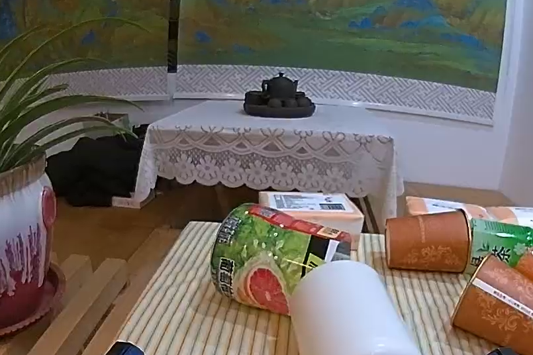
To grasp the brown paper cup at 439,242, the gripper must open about 2.3 inches.
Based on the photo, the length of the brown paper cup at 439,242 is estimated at 3.5 inches.
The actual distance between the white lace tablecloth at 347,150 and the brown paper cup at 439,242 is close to 29.1 inches.
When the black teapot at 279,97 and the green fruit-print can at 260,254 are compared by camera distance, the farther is the black teapot.
